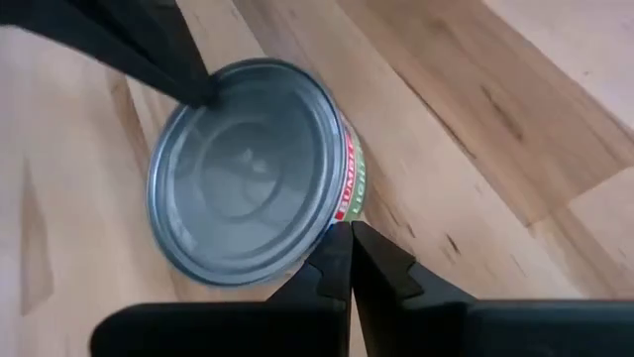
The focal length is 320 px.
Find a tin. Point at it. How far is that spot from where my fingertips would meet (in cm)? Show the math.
Where the fingertips would meet: at (354, 233), depth ~ 10.9 cm
Tin: at (256, 178), depth ~ 11.9 cm
Forward = object depth - fingertip depth = 11.9 - 10.9 = 1.0 cm
Right of the fingertips ~ -3.5 cm
Down from the fingertips ~ -1.9 cm
Total distance = sqrt(forward**2 + right**2 + down**2) = sqrt(1.0**2 + (-3.5)**2 + (-1.9)**2) = 4.1 cm
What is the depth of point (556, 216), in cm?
10.3
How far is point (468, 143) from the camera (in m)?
0.119
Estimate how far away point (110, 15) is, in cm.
10.7
